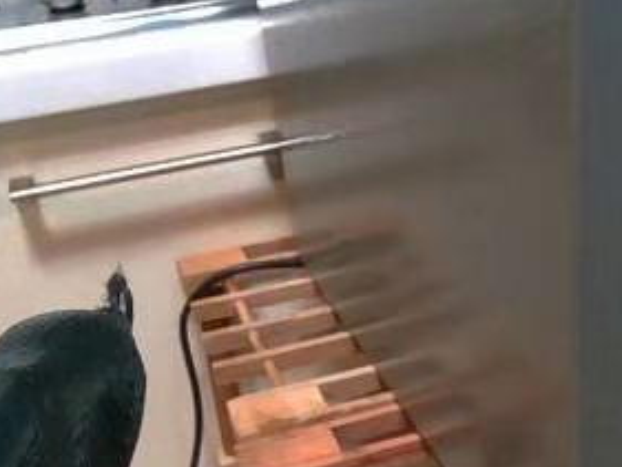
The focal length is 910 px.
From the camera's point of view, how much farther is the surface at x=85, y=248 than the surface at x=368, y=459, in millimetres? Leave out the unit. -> 227
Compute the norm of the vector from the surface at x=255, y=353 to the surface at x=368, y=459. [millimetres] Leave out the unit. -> 136
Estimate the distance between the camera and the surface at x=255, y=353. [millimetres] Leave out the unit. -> 567
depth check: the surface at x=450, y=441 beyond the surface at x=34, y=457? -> yes
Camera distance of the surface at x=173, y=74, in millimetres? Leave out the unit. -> 641
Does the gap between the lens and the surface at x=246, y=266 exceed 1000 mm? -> no
